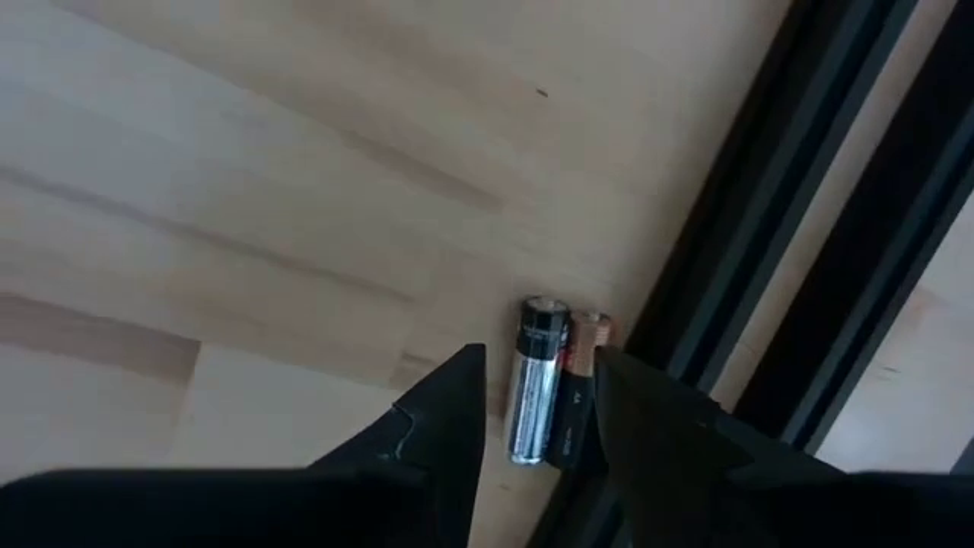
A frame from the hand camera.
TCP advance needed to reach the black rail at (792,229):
4.4 cm
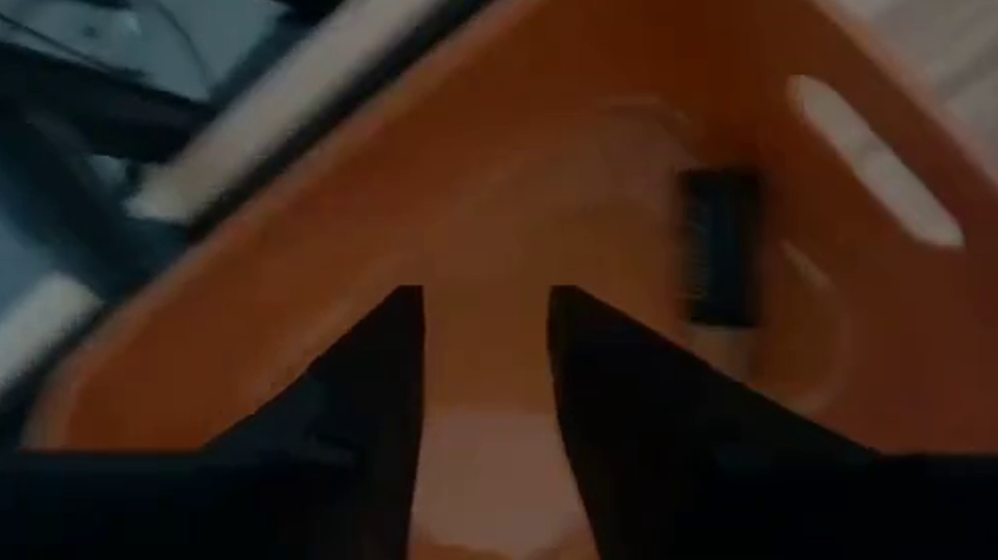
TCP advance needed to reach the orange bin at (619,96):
4.5 cm
